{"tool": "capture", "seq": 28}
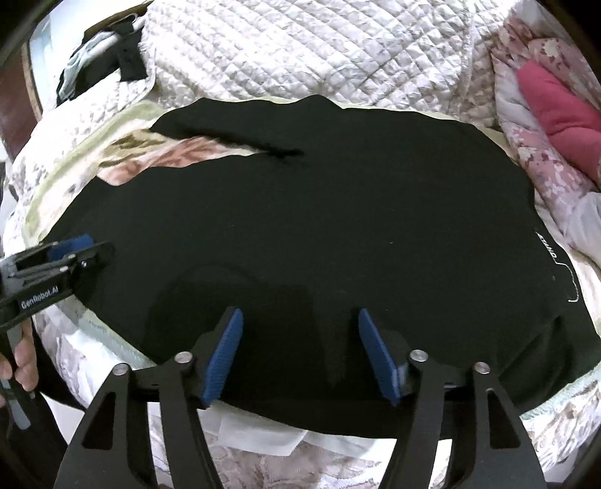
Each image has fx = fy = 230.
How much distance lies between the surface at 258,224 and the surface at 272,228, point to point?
1.1 cm
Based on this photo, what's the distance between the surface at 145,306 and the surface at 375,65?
50.5 cm
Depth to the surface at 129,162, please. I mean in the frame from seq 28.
28.9 cm
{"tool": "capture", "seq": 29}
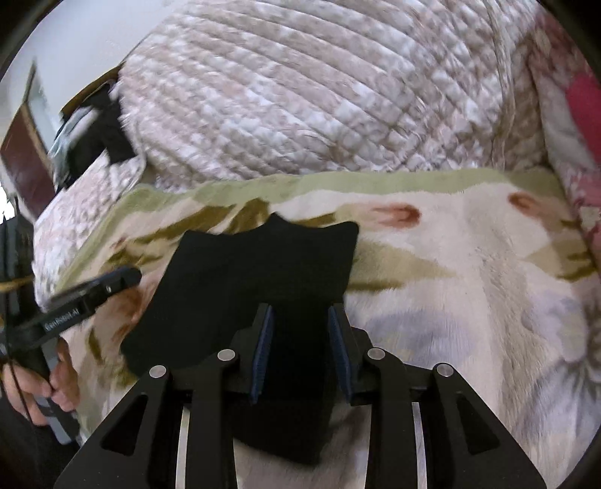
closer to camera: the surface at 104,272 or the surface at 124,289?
the surface at 124,289
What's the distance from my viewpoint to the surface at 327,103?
29.3 cm
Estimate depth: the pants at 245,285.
18.8 cm
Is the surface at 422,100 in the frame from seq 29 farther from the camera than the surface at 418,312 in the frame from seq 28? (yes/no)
yes
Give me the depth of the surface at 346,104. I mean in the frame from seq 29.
28.1 cm
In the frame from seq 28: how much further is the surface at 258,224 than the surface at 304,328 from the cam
4.3 cm
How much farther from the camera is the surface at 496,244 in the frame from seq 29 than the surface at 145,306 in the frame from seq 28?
3.3 cm
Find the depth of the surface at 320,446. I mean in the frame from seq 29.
10.9 cm
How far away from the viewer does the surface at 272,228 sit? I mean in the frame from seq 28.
15.6 cm
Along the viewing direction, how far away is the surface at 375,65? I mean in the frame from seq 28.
31.8 cm
